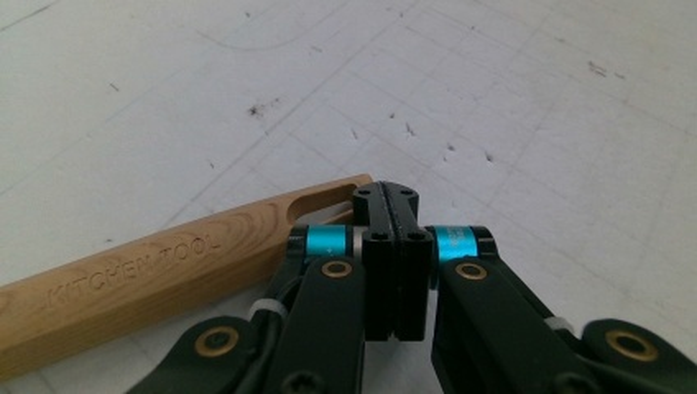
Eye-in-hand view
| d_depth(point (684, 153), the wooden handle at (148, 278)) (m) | 0.046 |
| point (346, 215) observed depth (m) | 0.099 |
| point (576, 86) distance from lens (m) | 0.151 |
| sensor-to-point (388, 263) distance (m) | 0.075 |
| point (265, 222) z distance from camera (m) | 0.090 |
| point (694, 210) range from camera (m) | 0.122 |
